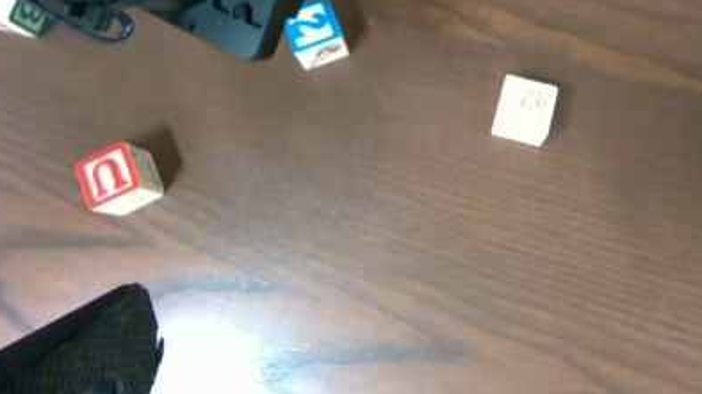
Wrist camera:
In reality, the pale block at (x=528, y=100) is 3.0 centimetres wide.
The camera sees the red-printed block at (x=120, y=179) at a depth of 32.0 centimetres.
